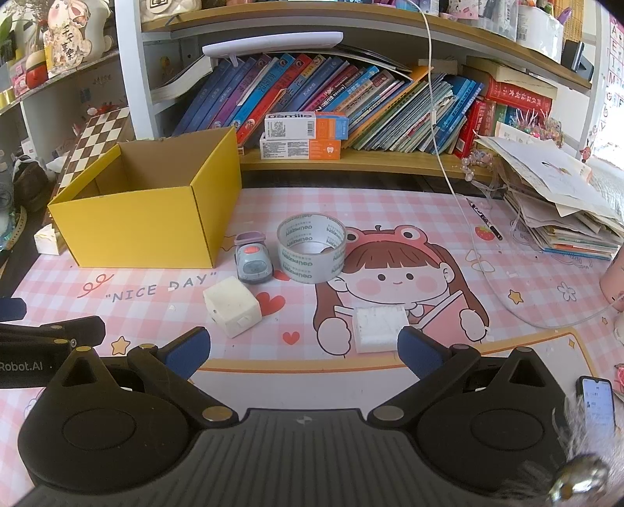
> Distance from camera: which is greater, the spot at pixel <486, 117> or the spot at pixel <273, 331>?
The spot at pixel <486, 117> is farther.
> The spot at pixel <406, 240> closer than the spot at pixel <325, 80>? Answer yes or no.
Yes.
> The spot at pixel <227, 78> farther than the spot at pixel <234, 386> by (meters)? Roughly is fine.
0.21 meters farther.
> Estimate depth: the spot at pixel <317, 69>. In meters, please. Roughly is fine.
It's 0.45 meters away.
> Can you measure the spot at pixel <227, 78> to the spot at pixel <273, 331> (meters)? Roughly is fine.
0.46 meters or so.
